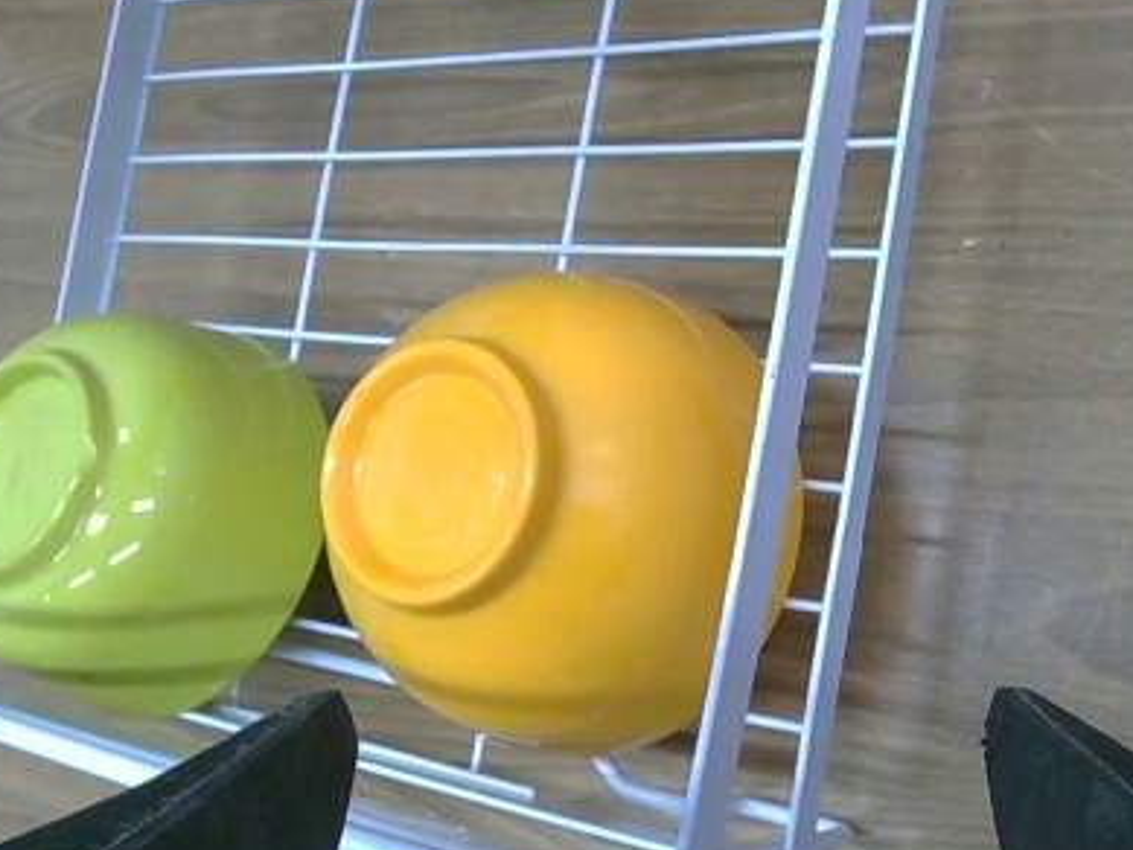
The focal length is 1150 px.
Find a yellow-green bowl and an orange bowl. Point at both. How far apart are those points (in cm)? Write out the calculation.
Yellow-green bowl: at (123, 478), depth: about 26.3 cm
Orange bowl: at (537, 464), depth: about 21.0 cm
Gap in the image plane: about 10.4 cm
Depth gap = 26.3 - 21.0 = 5.3 cm
Distance = sqrt(gap in the image plane^2 + depth gap^2) = sqrt(10.4^2 + 5.3^2) = 11.7 cm
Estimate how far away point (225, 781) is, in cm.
11.2
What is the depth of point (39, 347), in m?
0.29
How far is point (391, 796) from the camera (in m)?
0.34
